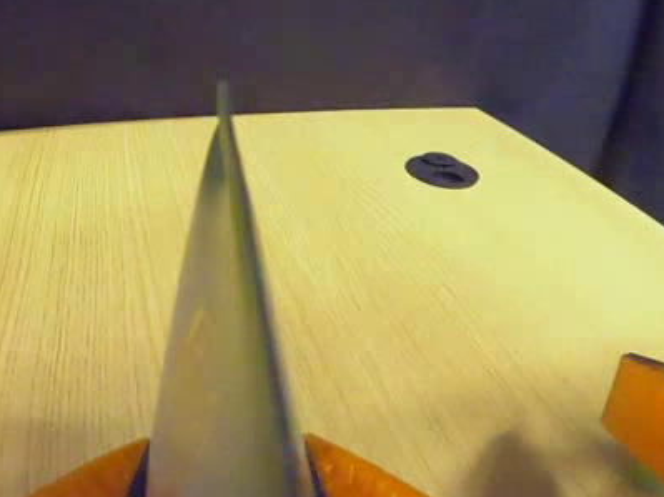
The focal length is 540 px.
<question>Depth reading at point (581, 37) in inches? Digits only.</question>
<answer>19.6</answer>
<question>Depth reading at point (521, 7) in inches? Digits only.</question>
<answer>17.7</answer>
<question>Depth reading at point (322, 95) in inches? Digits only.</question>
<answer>17.5</answer>
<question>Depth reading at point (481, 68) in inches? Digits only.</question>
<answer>19.1</answer>
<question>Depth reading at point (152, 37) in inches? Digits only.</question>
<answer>13.5</answer>
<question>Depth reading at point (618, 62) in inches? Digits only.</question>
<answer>21.2</answer>
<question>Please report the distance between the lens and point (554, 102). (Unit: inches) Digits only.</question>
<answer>21.4</answer>
